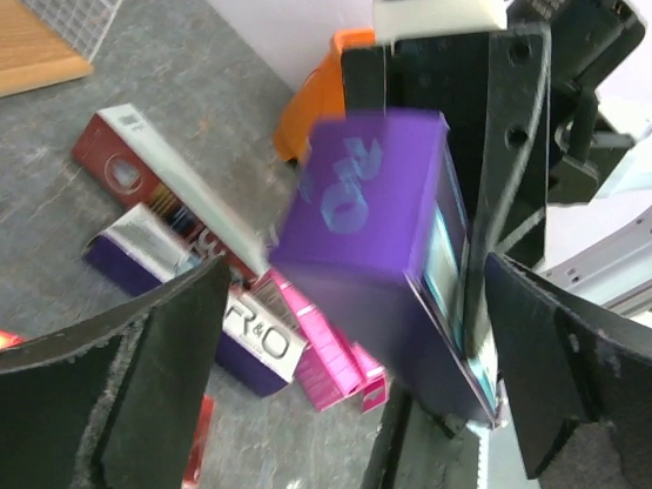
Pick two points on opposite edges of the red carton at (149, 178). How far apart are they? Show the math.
True size ≈ 18.6 cm
Edge pixels: (91, 120), (250, 279)
Apparent size = √((250 - 91)² + (279 - 120)²) = 225 px
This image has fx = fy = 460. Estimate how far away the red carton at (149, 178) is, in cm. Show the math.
Depth = focal length · true size / apparent size = 460 · 18.6 / 225 = 38.0 cm
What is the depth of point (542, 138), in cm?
18.8
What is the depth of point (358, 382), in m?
0.431
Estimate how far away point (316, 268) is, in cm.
10.8
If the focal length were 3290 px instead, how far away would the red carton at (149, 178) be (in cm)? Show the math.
Depth = focal length · true size / apparent size = 3290 · 18.6 / 225 = 272.0 cm
